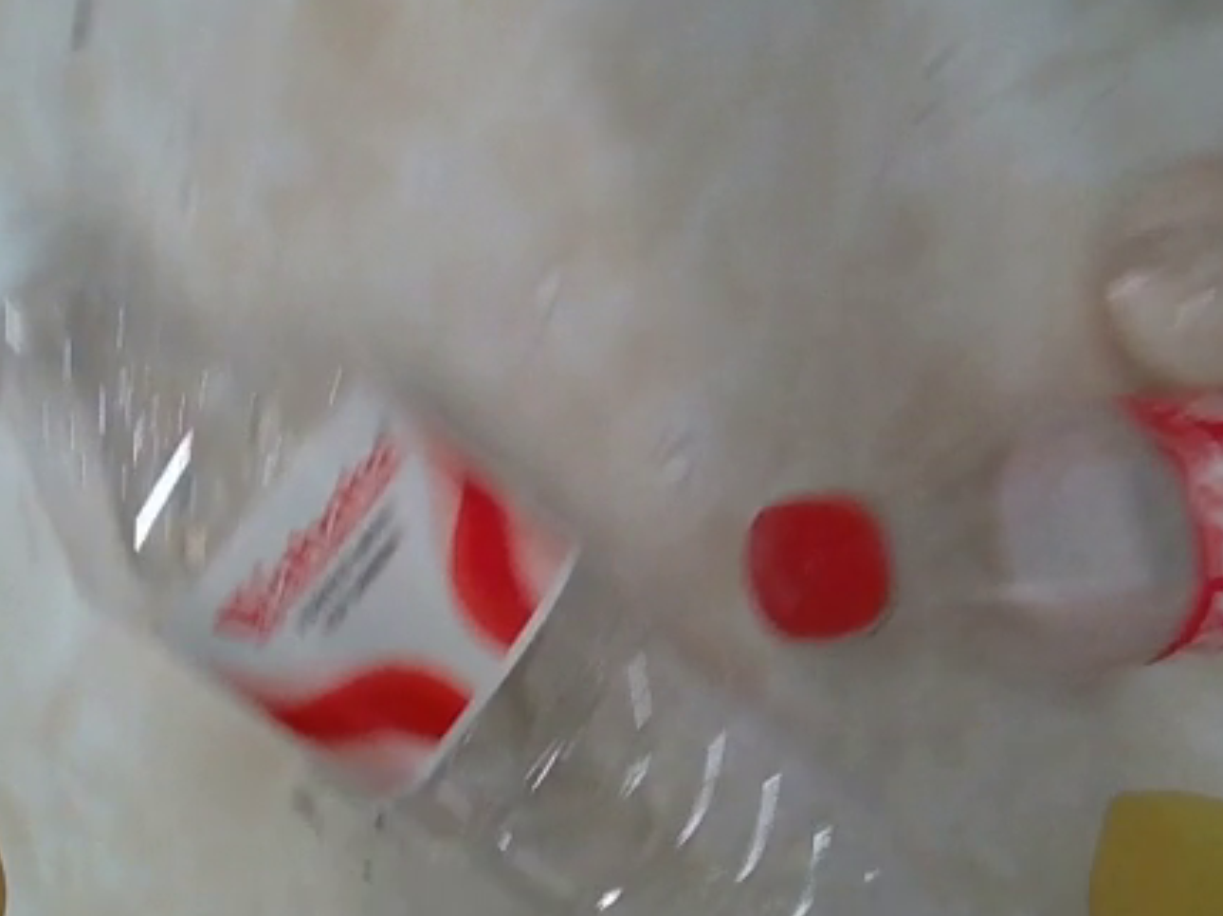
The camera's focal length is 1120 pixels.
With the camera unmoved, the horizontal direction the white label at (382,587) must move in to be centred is right.
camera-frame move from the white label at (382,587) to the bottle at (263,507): 0.7 inches left, 0.5 inches up and 0.1 inches back
